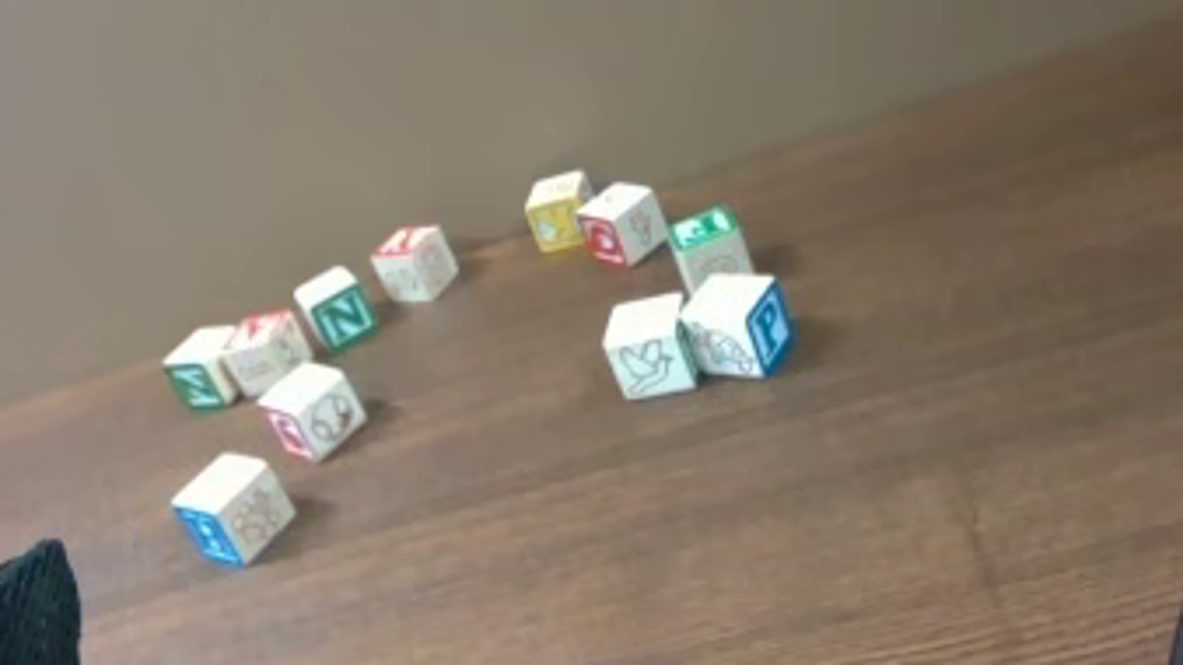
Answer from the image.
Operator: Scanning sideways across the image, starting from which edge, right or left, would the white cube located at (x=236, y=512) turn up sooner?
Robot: left
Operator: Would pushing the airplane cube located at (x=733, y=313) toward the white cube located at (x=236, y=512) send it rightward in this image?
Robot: no
